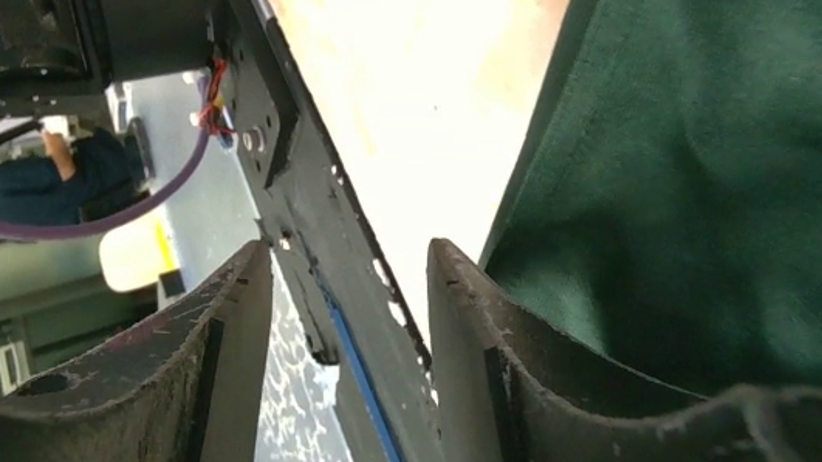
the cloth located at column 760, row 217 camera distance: 9 cm
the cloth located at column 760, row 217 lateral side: right
